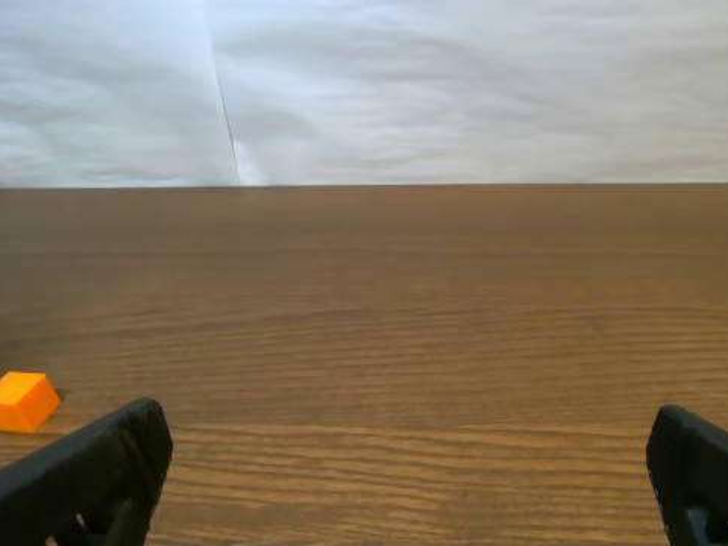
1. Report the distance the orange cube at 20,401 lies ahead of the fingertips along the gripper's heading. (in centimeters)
Approx. 15.6 cm.
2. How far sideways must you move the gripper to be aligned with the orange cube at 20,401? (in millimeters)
Best guess: 244 mm left.
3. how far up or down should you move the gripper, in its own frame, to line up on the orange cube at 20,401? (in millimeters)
Go 138 mm down.
